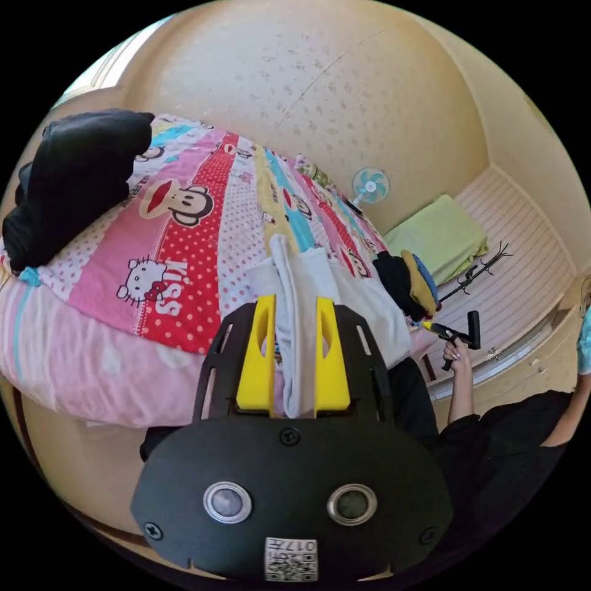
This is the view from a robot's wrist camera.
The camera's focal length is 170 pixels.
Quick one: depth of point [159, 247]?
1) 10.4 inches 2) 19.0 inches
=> 1) 10.4 inches
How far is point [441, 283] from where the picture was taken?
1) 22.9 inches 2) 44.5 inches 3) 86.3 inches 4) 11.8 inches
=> 3) 86.3 inches
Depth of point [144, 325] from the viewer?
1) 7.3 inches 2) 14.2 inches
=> 1) 7.3 inches
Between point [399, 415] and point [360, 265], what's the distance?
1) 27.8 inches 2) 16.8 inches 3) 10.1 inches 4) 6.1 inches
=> 1) 27.8 inches
